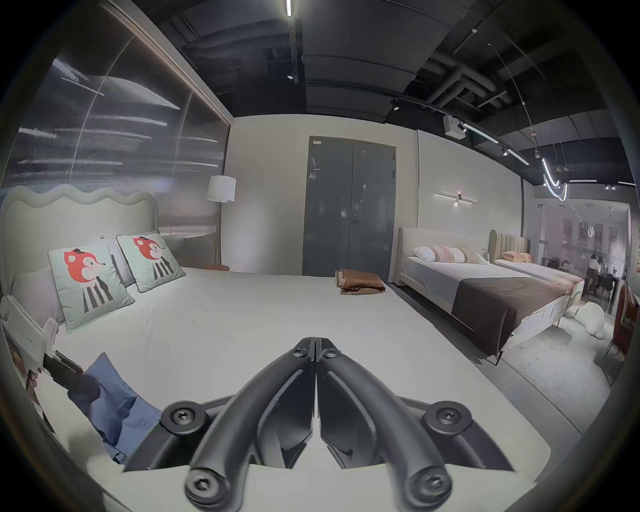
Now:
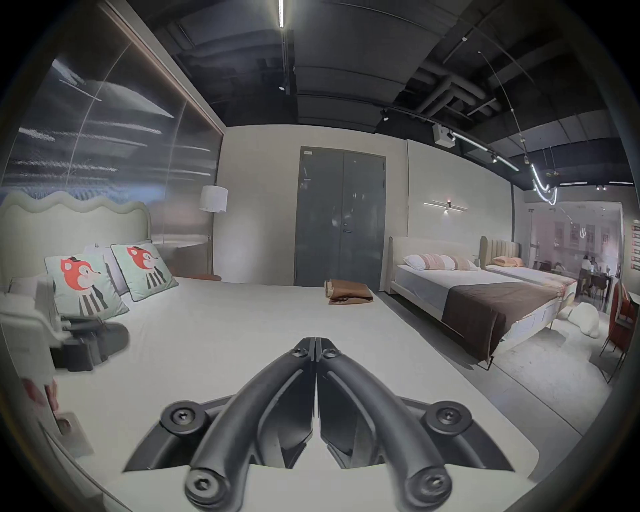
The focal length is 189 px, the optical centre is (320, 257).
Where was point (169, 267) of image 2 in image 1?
[176, 257]
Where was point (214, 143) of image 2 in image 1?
[221, 133]
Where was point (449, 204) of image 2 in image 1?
[459, 196]
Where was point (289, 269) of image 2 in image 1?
[297, 259]
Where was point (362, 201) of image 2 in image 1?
[371, 191]
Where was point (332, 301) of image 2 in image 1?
[344, 291]
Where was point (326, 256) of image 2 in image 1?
[335, 246]
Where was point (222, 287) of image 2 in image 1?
[230, 277]
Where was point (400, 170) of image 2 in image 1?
[410, 160]
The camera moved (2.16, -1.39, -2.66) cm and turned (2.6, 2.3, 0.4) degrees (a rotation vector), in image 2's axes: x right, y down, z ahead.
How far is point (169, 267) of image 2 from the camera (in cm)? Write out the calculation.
Same point in image 1: (176, 257)
Lens distortion: too large to triangulate
Depth: about 169.7 cm
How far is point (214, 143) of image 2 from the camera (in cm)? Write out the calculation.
Same point in image 1: (221, 133)
Lens distortion: too large to triangulate
Depth: about 238.4 cm
